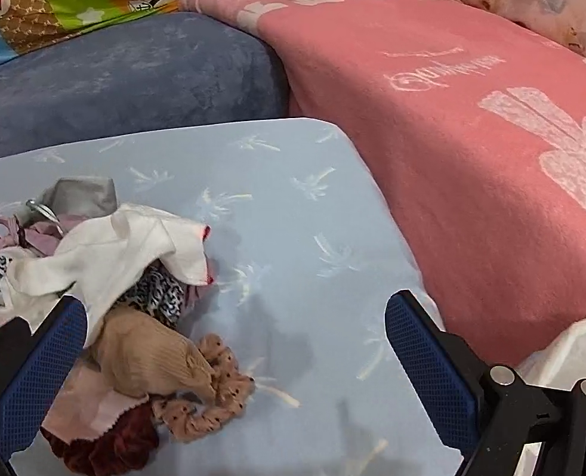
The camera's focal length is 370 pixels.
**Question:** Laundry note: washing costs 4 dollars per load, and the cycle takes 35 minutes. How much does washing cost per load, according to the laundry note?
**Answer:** Washing costs 4 dollars per load.

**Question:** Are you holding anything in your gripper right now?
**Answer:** No, my gripper is open and there is nothing held between its fingers.

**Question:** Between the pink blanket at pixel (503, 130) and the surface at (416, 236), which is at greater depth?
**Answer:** Farther: the surface at (416, 236)

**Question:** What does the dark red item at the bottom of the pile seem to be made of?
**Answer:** Soft, velvety fabric

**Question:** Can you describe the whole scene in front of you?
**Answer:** A pile of small cloth items in white, tan, grey, pink and dark red lies on the left side of a light blue surface with a pale leaf-like pattern. A pink cover with white designs is on the right, and a dark blue-grey padded shape runs along the back. My two gripper fingers show at the lower edges of the view.

